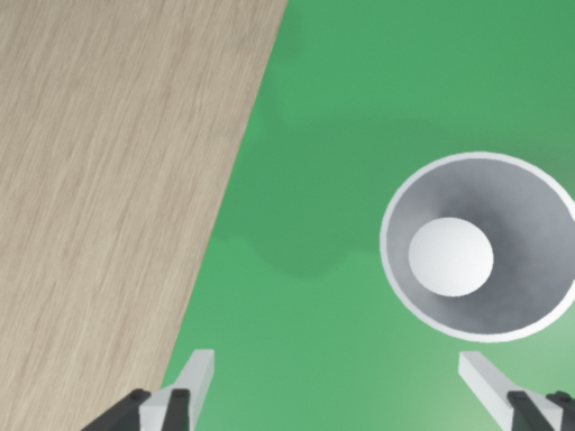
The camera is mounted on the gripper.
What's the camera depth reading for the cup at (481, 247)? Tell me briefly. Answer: In camera coordinates, the cup at (481, 247) has a depth of 11.0 inches.
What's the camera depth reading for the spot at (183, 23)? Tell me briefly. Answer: In camera coordinates, the spot at (183, 23) has a depth of 46.0 inches.
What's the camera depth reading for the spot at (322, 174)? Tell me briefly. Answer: In camera coordinates, the spot at (322, 174) has a depth of 12.7 inches.
